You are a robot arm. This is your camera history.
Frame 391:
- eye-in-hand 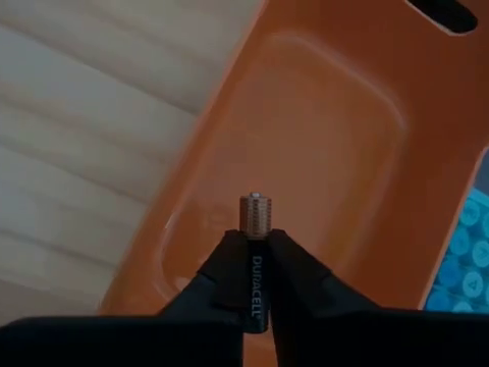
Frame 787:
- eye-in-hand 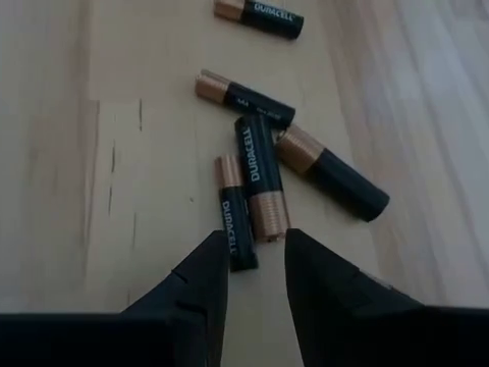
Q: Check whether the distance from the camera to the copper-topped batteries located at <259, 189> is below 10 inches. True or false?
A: True
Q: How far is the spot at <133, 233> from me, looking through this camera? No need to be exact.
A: Approximately 4 inches
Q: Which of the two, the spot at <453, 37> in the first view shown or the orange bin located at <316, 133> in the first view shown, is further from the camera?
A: The orange bin located at <316, 133> in the first view shown
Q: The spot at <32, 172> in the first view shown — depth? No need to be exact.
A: Approximately 6 inches
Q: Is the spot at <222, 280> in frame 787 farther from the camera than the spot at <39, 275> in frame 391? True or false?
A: False
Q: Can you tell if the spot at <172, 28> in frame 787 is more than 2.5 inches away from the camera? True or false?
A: True
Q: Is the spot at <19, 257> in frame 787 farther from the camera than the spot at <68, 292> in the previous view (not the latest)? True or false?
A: False
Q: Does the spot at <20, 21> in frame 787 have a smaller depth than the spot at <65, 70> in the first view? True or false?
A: True
